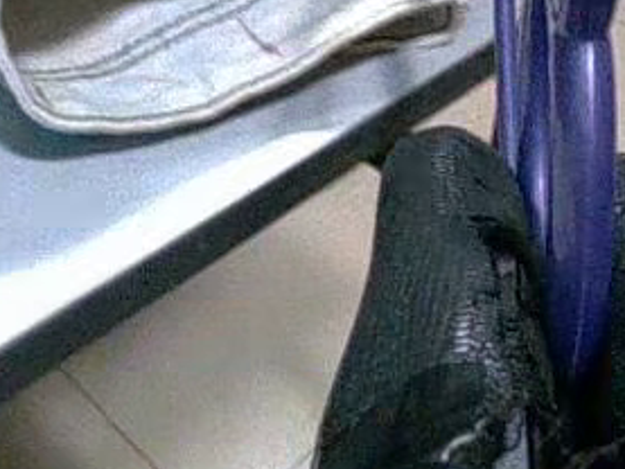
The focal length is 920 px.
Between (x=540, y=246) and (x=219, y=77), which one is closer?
(x=540, y=246)

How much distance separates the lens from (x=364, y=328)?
2.60 inches

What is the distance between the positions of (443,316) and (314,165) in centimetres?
18.9

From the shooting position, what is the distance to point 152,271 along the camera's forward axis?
225mm

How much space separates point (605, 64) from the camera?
0.065 meters

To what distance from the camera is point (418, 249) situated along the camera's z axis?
6.7 cm

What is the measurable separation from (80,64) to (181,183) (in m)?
0.046

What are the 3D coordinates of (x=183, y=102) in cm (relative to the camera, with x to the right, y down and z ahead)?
(-3.2, -3.4, 24.0)

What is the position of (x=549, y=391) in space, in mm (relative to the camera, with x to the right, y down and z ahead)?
(16, 11, 62)

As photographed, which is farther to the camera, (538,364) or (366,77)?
(366,77)

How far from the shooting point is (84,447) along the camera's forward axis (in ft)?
3.140

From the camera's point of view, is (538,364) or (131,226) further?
(131,226)

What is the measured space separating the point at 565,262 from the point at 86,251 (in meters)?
0.167

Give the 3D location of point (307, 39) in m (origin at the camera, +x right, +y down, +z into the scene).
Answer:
(-0.001, -0.053, 0.248)

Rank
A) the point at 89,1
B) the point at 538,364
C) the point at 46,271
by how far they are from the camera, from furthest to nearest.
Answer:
1. the point at 89,1
2. the point at 46,271
3. the point at 538,364

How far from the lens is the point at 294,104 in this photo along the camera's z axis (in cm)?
25.4

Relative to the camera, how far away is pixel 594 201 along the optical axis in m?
0.065

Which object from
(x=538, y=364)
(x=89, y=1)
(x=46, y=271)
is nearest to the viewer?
(x=538, y=364)

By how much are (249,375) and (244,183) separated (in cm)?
79.0

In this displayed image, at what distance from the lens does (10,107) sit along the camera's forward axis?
25.0cm

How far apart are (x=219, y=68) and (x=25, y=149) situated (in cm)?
5.1

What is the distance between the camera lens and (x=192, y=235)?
22.8 cm
